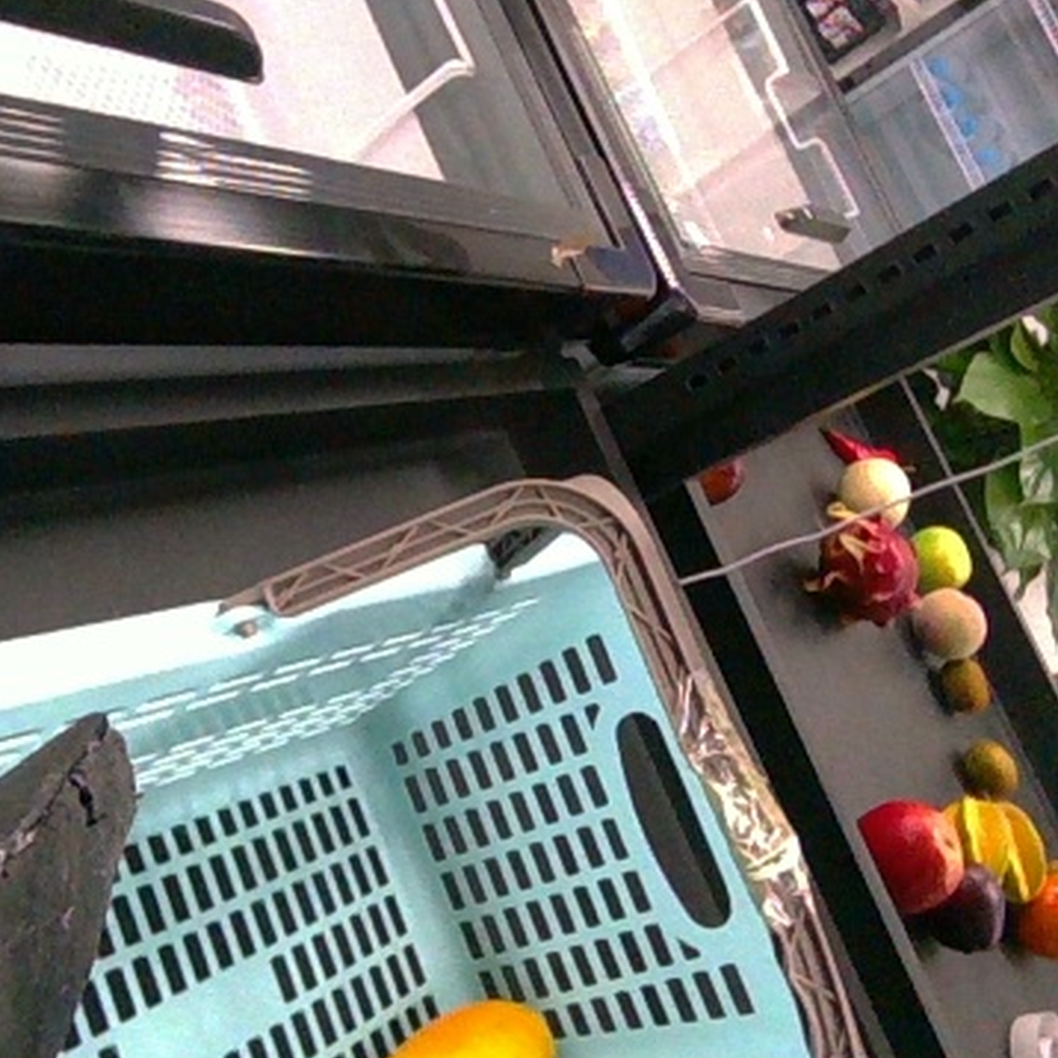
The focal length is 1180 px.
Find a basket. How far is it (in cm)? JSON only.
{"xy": [447, 772], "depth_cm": 64.4}
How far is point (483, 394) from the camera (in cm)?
81.3
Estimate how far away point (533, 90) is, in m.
0.862
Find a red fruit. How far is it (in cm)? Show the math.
Pixel: (914, 846)
Edges: (893, 801), (941, 903)
Span in the image = sqrt((941 - 893)^2 + (903 - 801)^2) = 113 px
Actual span: about 9.6 cm
Depth = focal length * actual span / span in the image = 1180 * 9.6 / 113 = 100.2 cm
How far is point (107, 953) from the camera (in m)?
0.512
